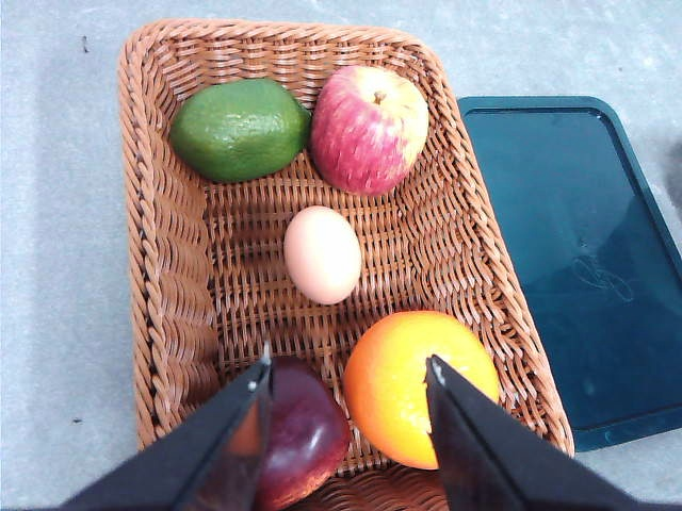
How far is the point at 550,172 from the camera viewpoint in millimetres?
389

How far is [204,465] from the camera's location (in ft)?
0.26

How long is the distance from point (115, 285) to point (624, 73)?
0.48 m

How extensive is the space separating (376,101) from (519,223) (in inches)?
6.11

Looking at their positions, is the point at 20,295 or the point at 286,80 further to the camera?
the point at 286,80

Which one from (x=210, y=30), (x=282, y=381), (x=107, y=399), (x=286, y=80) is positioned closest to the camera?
(x=282, y=381)

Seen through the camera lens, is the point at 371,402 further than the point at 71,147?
No

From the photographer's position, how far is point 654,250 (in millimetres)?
382

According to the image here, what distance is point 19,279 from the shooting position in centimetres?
27.0

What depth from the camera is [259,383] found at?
109mm

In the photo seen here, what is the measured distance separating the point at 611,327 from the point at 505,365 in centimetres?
12.9

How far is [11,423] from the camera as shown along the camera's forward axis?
0.24m

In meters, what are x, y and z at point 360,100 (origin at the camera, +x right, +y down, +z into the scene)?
(0.003, -0.087, 0.272)

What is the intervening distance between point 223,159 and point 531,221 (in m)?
0.23

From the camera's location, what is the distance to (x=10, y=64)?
0.32 meters

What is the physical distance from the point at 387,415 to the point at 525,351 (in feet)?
0.28

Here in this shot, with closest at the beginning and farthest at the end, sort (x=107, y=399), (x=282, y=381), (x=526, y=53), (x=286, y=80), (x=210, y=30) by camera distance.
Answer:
1. (x=282, y=381)
2. (x=107, y=399)
3. (x=210, y=30)
4. (x=286, y=80)
5. (x=526, y=53)

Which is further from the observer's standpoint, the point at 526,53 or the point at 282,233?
the point at 526,53

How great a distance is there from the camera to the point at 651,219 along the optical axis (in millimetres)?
393

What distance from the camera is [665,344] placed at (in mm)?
350

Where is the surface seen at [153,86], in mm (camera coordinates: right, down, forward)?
(-113, -95, 275)

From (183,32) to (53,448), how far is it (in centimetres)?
23.6

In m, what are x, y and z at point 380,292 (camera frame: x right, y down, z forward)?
(0.017, 0.024, 0.306)
